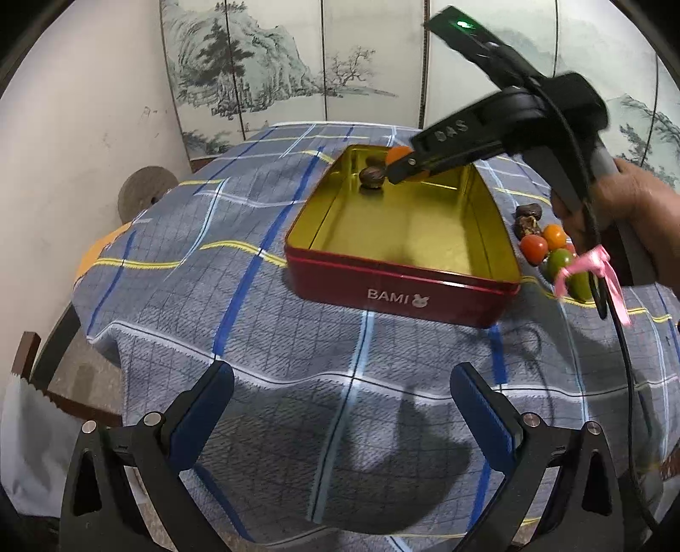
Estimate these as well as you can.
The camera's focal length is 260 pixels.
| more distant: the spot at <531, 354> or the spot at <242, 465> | spot at <531, 354> |
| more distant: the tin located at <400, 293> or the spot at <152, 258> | spot at <152, 258> |
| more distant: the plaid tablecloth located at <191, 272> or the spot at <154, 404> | plaid tablecloth located at <191, 272> |
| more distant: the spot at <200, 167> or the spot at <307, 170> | spot at <200, 167> |
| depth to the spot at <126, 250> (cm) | 24.5 |
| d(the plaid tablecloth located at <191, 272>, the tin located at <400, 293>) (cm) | 16.4 |
